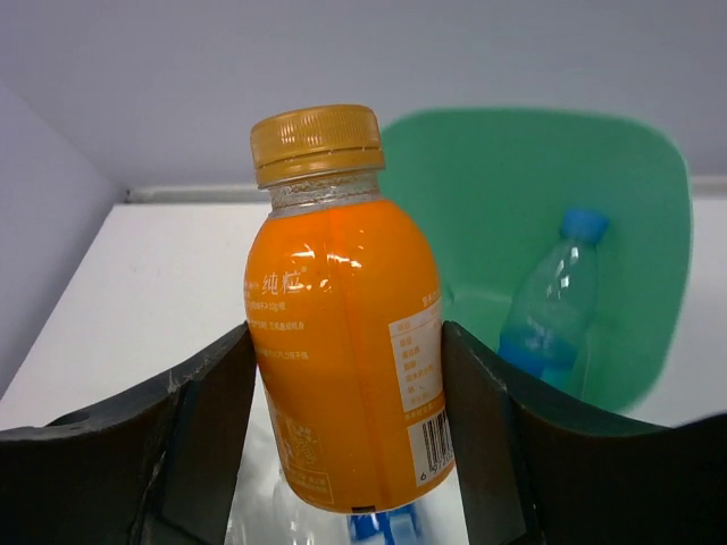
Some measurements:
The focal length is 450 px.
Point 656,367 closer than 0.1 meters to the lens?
no
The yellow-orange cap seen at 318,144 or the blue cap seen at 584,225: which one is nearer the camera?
yellow-orange cap
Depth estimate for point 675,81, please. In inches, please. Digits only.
17
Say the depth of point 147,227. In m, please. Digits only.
0.76
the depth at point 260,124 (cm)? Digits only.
12
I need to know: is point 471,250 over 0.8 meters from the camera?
no
